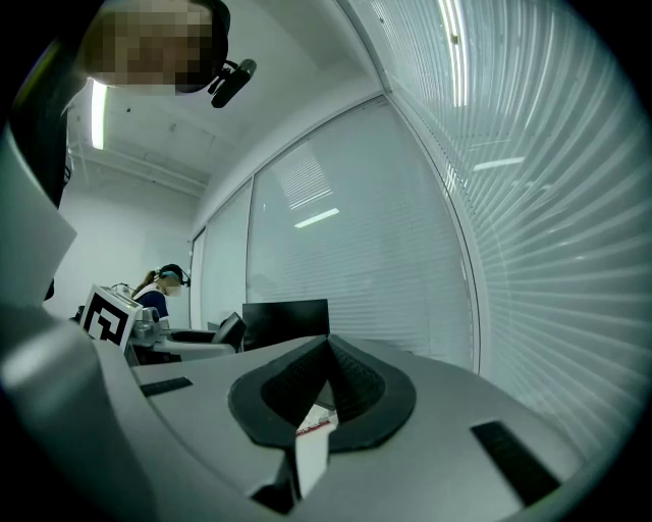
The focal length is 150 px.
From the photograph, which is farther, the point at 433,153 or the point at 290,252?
the point at 290,252

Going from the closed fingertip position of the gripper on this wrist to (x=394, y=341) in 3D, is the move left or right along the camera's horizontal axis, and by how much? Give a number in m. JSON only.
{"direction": "right", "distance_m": 0.262}

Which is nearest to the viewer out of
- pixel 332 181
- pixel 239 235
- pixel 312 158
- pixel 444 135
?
pixel 444 135

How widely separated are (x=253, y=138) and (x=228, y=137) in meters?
0.67

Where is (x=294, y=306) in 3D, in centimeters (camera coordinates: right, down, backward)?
(-11.6, 17.3, -54.0)

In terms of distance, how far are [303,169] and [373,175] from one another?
0.52 meters

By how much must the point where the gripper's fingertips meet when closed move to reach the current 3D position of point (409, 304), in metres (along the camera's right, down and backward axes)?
(0.306, 0.113, -0.404)

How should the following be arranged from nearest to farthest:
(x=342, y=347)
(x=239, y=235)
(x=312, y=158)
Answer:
(x=342, y=347) < (x=312, y=158) < (x=239, y=235)

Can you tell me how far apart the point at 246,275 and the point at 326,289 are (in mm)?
724

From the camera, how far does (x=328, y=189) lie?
0.80 metres

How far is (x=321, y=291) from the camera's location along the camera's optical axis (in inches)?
28.27

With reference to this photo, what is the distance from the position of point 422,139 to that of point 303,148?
822 millimetres

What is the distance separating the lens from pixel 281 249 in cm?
91.5

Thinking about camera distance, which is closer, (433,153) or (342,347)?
(342,347)

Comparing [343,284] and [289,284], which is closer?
[343,284]

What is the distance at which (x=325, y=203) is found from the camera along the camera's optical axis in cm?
79.2

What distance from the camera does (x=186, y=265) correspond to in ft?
7.25

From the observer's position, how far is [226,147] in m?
1.96

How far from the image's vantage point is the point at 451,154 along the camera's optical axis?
0.42m

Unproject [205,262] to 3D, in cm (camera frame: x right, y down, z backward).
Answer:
(-163.0, 4.9, -174.9)

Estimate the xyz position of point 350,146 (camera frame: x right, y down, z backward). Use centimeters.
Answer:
(13.9, -65.0, -76.8)

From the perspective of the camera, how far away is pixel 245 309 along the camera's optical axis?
0.79 m

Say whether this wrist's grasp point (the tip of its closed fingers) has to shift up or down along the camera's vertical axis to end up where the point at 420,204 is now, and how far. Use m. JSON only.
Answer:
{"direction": "up", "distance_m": 0.269}

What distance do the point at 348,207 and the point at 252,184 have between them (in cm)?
108.6

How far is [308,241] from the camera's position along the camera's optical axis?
2.658ft

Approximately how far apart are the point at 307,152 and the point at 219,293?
59.10 inches

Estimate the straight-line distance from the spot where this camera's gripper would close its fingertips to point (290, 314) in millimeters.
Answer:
484
